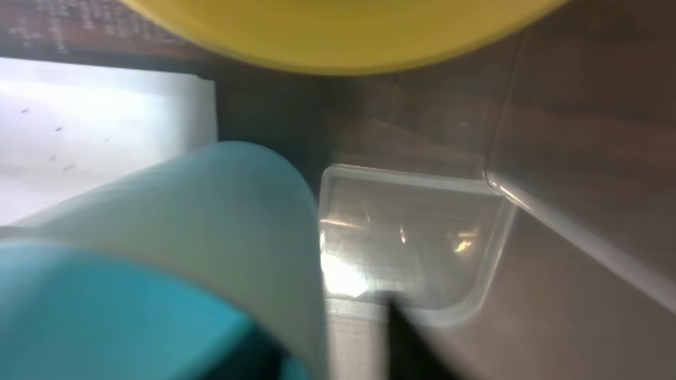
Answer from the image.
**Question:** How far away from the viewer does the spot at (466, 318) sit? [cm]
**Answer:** 16.7 cm

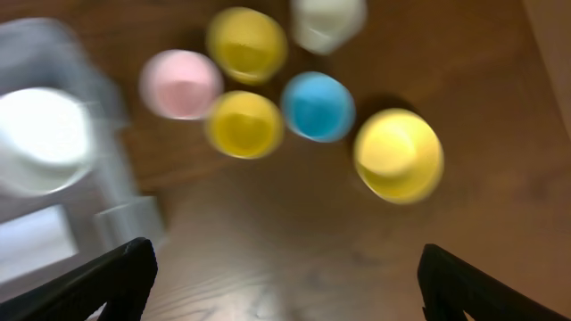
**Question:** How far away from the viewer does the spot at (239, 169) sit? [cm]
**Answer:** 41.0 cm

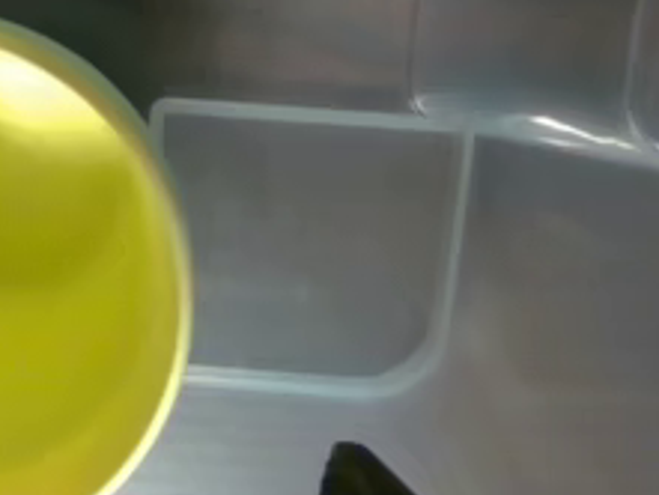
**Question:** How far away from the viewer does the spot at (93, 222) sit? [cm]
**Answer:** 21.9 cm

